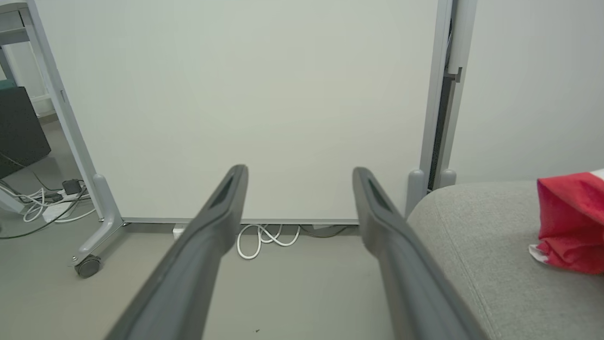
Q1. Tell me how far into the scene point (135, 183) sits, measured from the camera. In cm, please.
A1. Point (135, 183) sits about 83.7 cm away.

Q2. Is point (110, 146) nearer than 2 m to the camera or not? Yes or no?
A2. yes

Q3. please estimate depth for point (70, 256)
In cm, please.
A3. Close to 86.3 cm.

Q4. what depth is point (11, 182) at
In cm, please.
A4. The depth is 149.7 cm.

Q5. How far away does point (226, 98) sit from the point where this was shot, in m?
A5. It's roughly 0.681 m from the lens.

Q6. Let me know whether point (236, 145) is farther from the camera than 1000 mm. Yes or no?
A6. no

